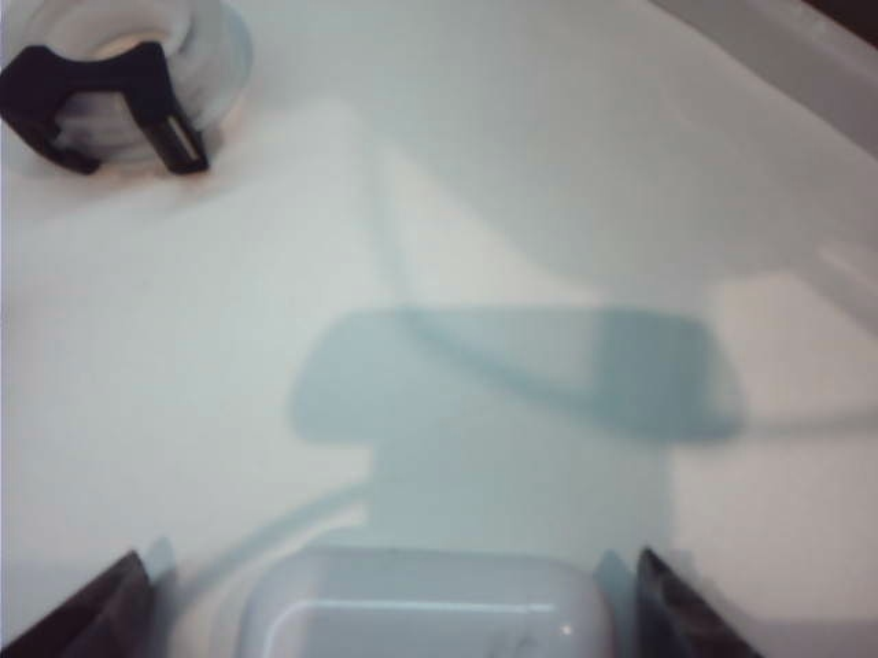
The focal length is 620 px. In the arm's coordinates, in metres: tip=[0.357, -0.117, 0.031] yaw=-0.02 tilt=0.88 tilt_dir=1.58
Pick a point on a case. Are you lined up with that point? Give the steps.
Case: at (427, 603)
Where the gripper would land if it went straight down: (389, 579)
Error right in the image ≈ 0.006 m
Error up in the image ≈ -0.003 m
Image right, in the arm's axes = (cos(yaw), sin(yaw)) = (cos(-0.02), sin(-0.02)) = (1.000, -0.020)
Image up, in the arm's axes = (-sin(yaw), cos(yaw)) = (0.020, 1.000)
Move = error right × image right + error up × image up = 0.006 × (1.000, -0.020) + (-0.003) × (0.020, 1.000) = (0.006, -0.003) m
Goal = tip + move = (0.357, -0.117) + (0.006, -0.003) = (0.363, -0.120) m
Length of the move = √(0.006² + (-0.003)²) = 0.007 m
Lined up (within 0.02 m)? 0.007 < 0.02, so yes
